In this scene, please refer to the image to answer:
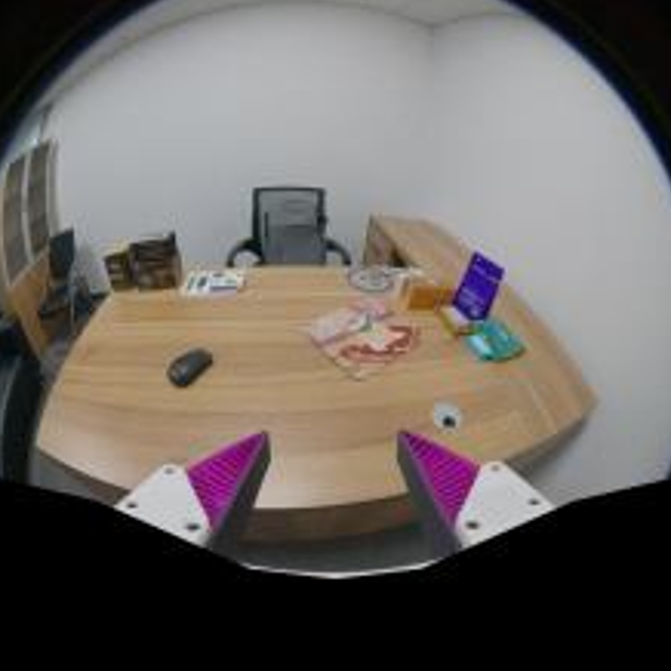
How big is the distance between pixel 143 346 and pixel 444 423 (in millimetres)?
698

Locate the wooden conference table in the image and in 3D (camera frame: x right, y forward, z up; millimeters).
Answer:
[269,423], at (-115, 443, -153)

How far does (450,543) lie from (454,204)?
173.2 centimetres

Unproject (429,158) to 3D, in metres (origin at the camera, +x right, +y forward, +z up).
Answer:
(0.670, 1.530, 1.264)

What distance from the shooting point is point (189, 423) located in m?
0.412

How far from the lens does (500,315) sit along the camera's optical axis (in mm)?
827

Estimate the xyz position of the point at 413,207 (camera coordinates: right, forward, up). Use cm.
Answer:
(60.0, 183.7, 97.6)

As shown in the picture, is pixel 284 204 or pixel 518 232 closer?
pixel 518 232

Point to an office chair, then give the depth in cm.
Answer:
(287, 226), 132.6 cm

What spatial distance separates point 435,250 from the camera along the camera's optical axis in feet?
3.939

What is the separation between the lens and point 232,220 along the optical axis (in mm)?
1689

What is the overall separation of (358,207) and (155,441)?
187.4 cm

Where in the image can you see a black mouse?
(189, 367)

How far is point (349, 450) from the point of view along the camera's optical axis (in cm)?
42.3

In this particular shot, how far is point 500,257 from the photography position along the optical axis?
1.100 m

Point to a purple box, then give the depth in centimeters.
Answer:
[475, 287], 73.1 centimeters

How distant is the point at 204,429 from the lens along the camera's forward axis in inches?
16.10

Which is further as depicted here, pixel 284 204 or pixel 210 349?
pixel 284 204

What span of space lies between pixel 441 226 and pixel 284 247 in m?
1.020

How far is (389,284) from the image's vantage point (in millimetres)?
863

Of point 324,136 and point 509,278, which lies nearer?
point 509,278
